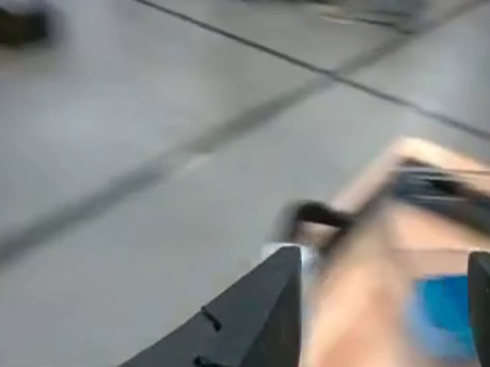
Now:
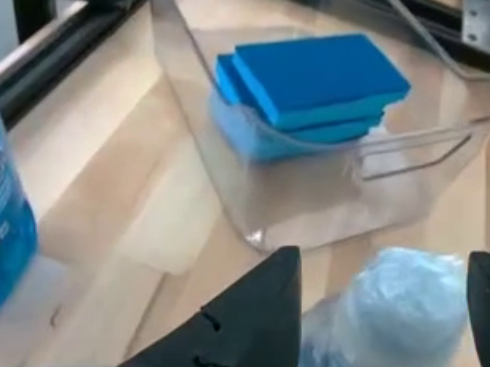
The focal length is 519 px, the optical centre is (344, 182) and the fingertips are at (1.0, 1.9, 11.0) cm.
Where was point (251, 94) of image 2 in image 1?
[441, 318]
